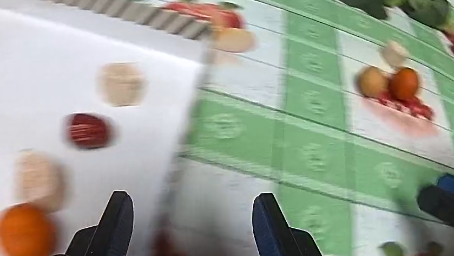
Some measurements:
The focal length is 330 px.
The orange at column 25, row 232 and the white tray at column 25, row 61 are 14 cm apart.
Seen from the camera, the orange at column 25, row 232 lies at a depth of 13 cm.
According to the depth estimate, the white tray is 22 cm from the camera.
